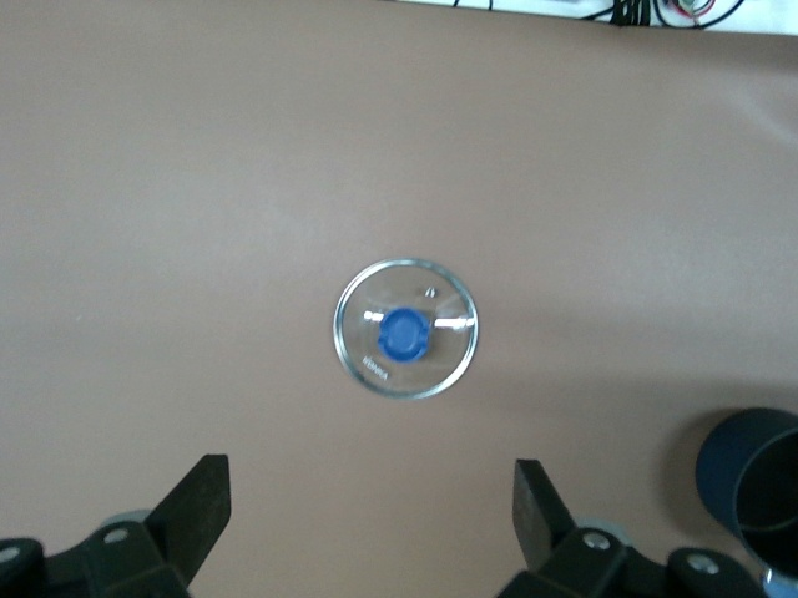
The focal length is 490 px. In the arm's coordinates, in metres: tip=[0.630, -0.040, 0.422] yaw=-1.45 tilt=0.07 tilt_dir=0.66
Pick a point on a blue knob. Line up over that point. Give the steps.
Blue knob: at (403, 341)
Where the gripper would land: (407, 352)
Gap right in the image ≈ -0.005 m
Gap up in the image ≈ 0.012 m
Image right, in the arm's axes = (cos(yaw), sin(yaw)) = (cos(-1.45), sin(-1.45)) = (0.121, -0.993)
Image up, in the arm's axes = (-sin(yaw), cos(yaw)) = (0.993, 0.121)
Move = gap right * image right + gap up * image up = -0.005 * (0.121, -0.993) + 0.012 * (0.993, 0.121) = (0.011, 0.006) m
Target = tip + move = (0.630, -0.040) + (0.011, 0.006) = (0.641, -0.034) m
Length of the move = sqrt(0.011^2 + 0.006^2) = 0.013 m
Lined up before moving (within 0.02 m)? 0.013 < 0.02, so yes
